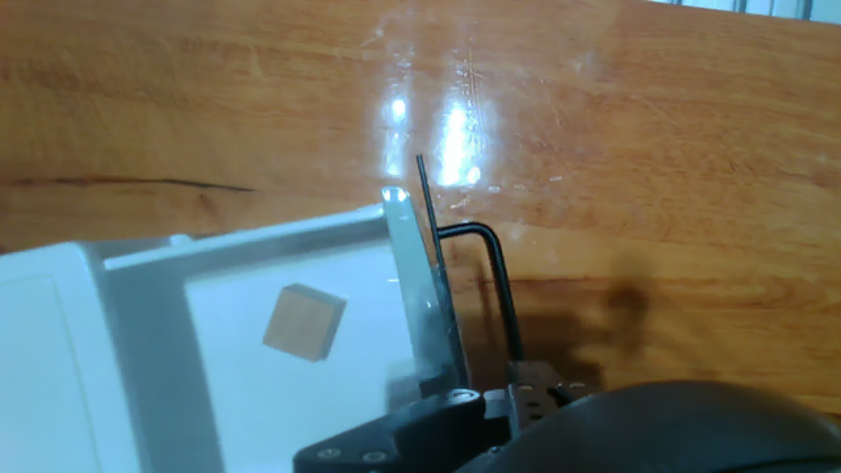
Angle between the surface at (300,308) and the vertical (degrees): 85
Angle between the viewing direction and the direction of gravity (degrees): 3
